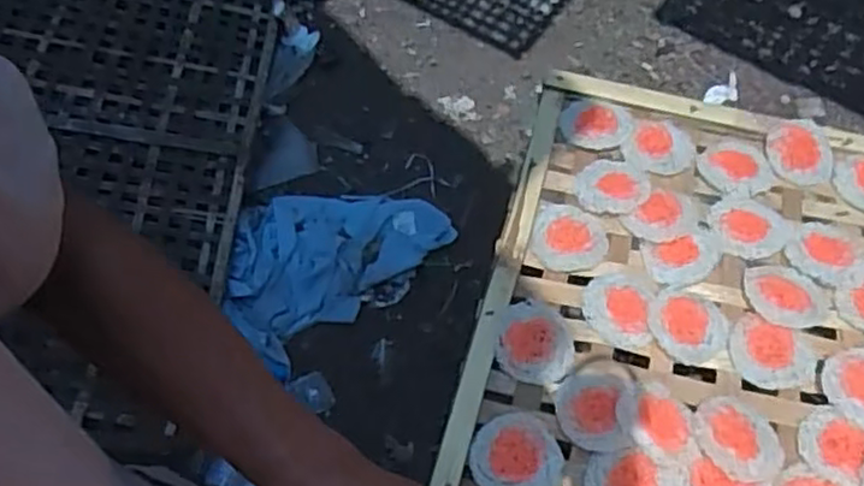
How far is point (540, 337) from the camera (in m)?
0.636
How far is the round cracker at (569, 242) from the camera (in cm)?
70.1
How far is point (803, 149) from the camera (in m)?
0.737
